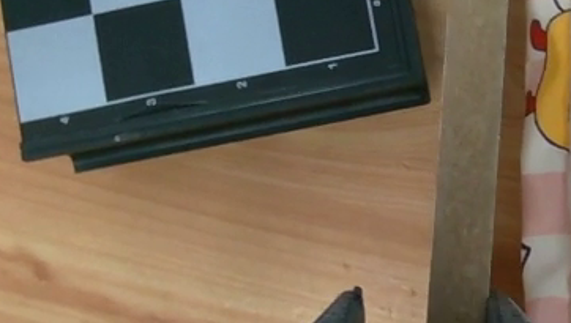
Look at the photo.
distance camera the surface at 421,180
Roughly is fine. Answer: Around 286 millimeters.
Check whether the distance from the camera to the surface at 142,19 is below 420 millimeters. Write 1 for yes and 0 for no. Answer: 1
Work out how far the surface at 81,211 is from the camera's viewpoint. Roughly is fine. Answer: Approximately 322 millimeters.
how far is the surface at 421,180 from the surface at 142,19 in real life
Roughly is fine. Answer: I'd say 127 millimeters.
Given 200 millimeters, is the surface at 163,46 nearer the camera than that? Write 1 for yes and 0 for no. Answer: 0
